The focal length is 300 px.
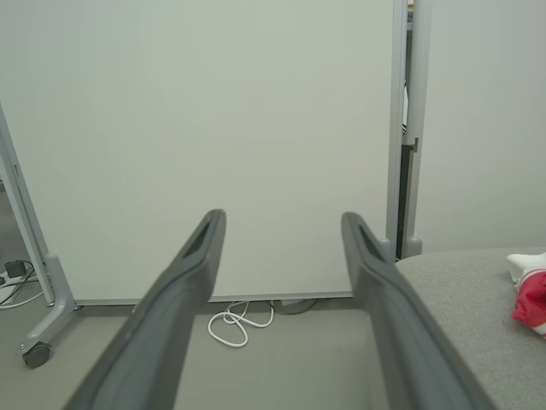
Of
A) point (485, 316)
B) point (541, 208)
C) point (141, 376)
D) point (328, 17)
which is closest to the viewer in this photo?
point (141, 376)

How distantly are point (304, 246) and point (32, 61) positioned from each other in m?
0.81

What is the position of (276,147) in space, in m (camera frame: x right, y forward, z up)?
(0.008, 0.720, 0.140)

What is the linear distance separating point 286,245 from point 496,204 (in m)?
0.55

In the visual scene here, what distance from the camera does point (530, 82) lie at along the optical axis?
612 millimetres

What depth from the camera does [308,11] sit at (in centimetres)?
61.4

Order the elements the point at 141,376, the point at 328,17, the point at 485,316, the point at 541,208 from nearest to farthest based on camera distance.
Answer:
the point at 141,376
the point at 485,316
the point at 328,17
the point at 541,208

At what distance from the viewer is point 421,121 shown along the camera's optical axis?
2.186ft

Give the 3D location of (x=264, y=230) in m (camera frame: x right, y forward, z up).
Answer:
(-0.024, 0.799, -0.068)

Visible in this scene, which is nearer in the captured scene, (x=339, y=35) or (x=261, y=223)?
(x=339, y=35)

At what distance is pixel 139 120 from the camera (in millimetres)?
726

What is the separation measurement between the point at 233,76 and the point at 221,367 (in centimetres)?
70.2

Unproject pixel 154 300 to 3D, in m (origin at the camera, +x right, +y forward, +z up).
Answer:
(-0.028, 0.070, -0.022)

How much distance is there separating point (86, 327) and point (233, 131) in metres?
0.77

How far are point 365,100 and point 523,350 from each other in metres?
0.55

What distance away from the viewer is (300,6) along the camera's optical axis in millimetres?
613

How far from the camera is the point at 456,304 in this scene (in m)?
0.35

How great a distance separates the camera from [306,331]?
2.690 ft

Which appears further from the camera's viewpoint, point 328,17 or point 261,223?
point 261,223

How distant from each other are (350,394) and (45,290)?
3.491ft

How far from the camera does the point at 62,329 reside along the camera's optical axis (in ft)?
3.03

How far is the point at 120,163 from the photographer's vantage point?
2.517ft
